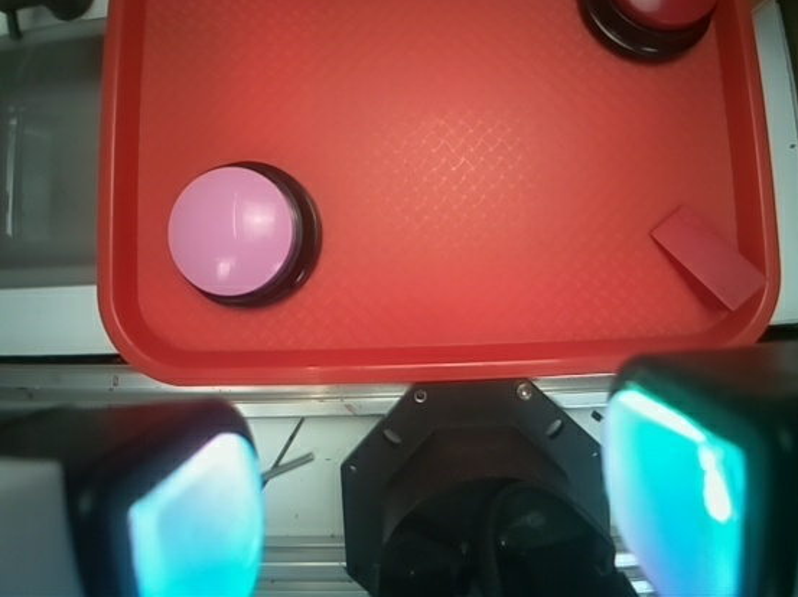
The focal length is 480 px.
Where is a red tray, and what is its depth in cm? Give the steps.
Pixel: (433, 134)
Endpoints: (102, 147), (766, 136)
Apparent span = √((766 - 102)² + (147 - 136)²) = 664 px
Actual span ≈ 41.4 cm
Depth = focal length · actual span / apparent span = 480 · 41.4 / 664 = 29.9 cm
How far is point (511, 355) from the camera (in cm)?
28.2
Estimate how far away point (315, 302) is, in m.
0.29
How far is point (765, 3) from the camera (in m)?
0.29
